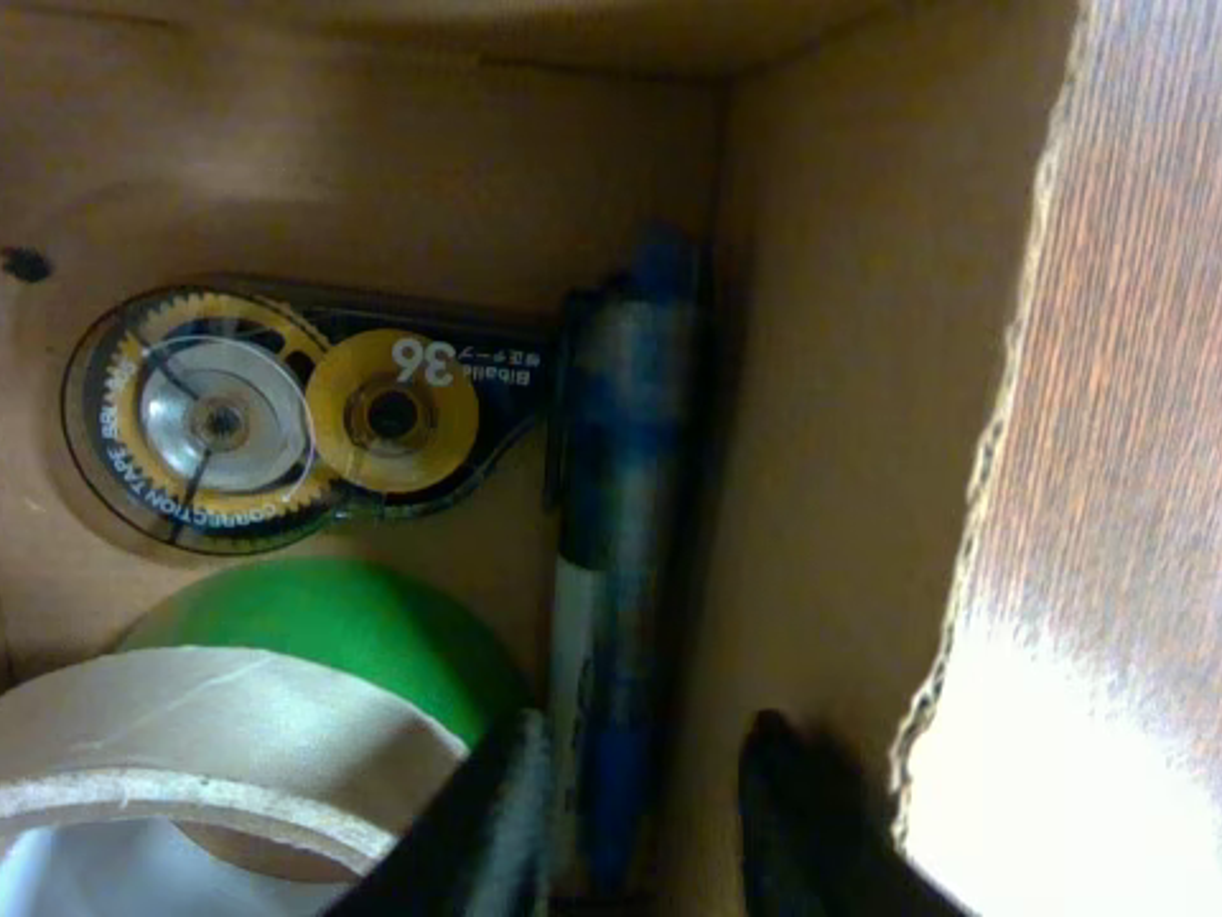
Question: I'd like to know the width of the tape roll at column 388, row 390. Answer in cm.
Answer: My estimate is 2.8 cm.

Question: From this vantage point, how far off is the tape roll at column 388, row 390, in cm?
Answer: 14.4 cm, roughly.

